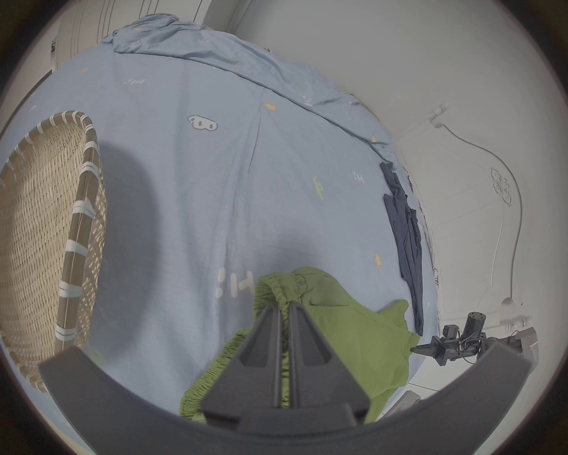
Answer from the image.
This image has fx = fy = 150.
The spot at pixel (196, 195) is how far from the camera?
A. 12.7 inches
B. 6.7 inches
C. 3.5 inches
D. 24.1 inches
B. 6.7 inches
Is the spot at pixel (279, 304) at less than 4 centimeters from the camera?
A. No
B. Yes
A. No
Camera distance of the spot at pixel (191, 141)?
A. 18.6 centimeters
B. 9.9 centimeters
A. 18.6 centimeters
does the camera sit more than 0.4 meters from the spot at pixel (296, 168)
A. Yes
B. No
B. No
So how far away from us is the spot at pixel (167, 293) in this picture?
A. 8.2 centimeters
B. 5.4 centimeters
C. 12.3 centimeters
C. 12.3 centimeters
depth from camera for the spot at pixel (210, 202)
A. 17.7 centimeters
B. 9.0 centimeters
A. 17.7 centimeters
